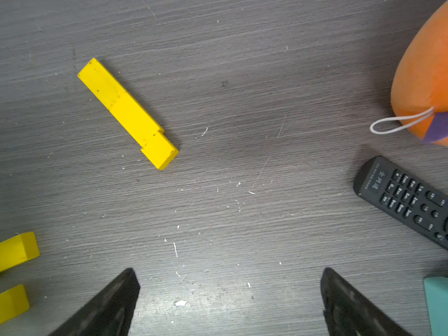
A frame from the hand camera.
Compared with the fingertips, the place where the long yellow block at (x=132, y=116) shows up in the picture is higher.
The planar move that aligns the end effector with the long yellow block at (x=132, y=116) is 0.122 metres to the left and 0.041 metres up.
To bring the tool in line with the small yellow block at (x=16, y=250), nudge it left.
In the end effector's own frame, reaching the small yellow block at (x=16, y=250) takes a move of 0.260 metres to the left, 0.092 metres down and 0.095 metres forward.
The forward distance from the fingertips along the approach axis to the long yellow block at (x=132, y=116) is 0.162 metres.
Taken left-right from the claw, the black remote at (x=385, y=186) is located 0.153 metres to the right.
